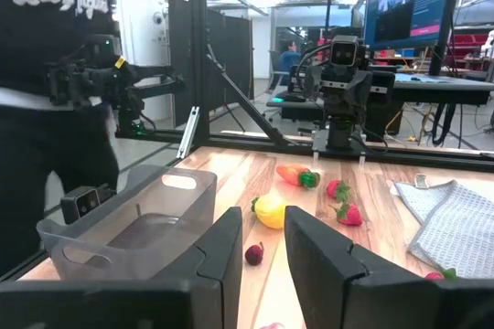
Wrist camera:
forward distance from the fingertips along the approach axis to the tub at pixel (x=139, y=228) ... 11.1 in
gripper lateral delta to the tub at pixel (x=139, y=228) ... 6.0 in left
EE-frame vertical error the tub at pixel (x=139, y=228) ... 7.3 in down
